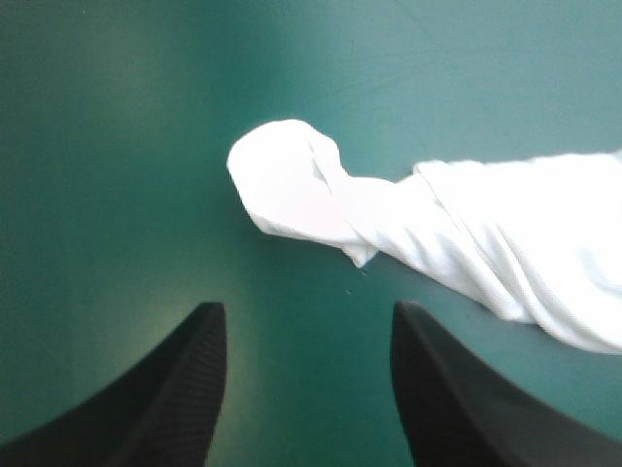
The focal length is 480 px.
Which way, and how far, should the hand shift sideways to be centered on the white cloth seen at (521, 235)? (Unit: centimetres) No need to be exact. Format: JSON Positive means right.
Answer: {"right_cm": 10}
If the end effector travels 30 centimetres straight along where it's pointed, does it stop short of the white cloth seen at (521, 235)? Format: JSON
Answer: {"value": false}
